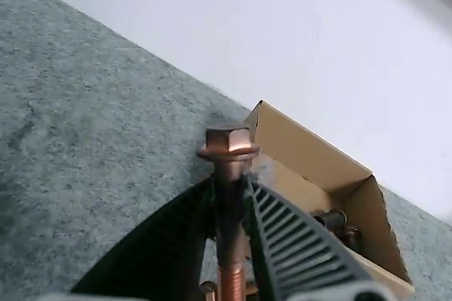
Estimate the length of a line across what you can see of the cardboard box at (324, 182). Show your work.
Physical size ≈ 18.1 cm
Endpoints: (248, 116), (398, 247)
Size in pixels = √((398 − 248)² + (247 − 116)²) = 199 px
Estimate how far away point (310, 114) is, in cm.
47.1
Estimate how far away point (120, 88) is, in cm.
34.7
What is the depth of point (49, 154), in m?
0.246
